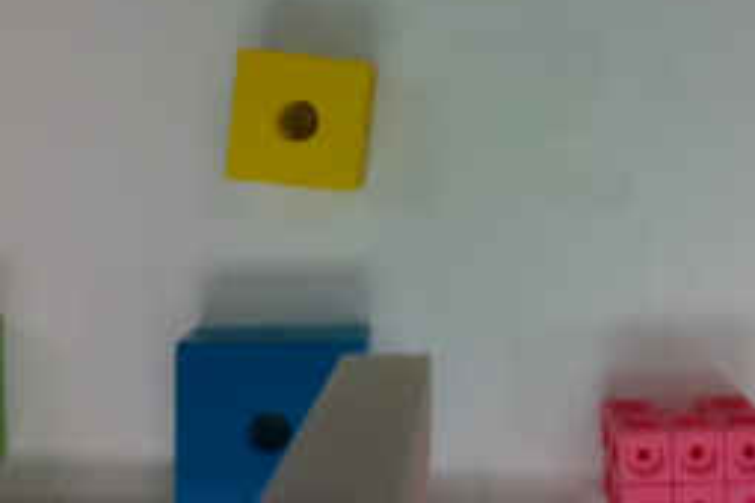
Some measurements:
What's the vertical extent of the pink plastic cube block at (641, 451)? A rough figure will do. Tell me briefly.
The pink plastic cube block at (641, 451) stands 4 centimetres high.

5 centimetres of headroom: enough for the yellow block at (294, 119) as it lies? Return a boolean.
True

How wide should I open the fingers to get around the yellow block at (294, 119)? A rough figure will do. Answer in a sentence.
From the image, the width of the yellow block at (294, 119) is estimated at 5 centimetres.

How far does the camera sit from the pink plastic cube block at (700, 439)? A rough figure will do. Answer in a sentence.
The pink plastic cube block at (700, 439) sits 34 centimetres from the camera.

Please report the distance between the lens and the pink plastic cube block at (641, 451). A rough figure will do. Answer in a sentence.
The pink plastic cube block at (641, 451) is at a depth of 34 centimetres.

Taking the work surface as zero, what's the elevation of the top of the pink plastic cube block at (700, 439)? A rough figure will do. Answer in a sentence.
The top of the pink plastic cube block at (700, 439) is 4 centimetres above the work surface.

